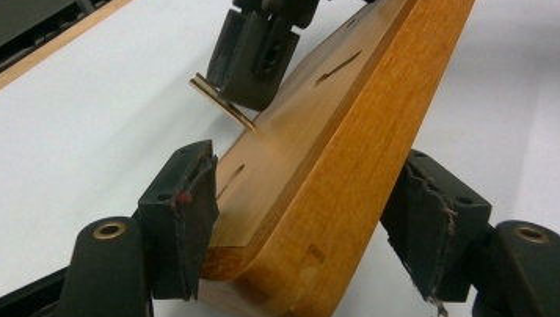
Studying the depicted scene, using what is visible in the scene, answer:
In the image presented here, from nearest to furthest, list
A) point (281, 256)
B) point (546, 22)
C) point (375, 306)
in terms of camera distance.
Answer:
1. point (281, 256)
2. point (375, 306)
3. point (546, 22)

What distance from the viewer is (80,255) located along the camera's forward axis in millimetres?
60

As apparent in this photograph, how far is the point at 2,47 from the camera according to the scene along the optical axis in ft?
4.274

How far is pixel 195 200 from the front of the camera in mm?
80

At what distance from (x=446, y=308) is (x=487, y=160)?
8.1 centimetres

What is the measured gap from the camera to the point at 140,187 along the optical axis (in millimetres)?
204

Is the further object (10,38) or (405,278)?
(10,38)

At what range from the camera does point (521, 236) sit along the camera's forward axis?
0.221 feet

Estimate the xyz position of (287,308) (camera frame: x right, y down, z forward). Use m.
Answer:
(0.001, 0.028, 0.063)

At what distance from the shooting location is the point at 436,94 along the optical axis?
0.699 feet

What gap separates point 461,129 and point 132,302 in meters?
0.191

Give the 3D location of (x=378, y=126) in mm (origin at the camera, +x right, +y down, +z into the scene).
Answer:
(23, -7, 79)

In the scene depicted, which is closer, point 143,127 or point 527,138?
point 527,138

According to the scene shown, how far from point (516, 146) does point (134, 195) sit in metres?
0.212

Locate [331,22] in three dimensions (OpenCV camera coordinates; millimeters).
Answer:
(44, -115, 290)

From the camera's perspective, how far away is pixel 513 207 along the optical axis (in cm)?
15.7

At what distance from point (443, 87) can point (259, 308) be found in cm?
19.9

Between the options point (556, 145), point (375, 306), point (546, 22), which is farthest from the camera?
point (546, 22)

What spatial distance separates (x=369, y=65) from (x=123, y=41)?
0.318m

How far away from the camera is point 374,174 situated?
7.5 centimetres

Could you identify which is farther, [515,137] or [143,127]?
[143,127]

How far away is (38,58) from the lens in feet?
1.146

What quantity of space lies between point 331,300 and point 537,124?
180mm
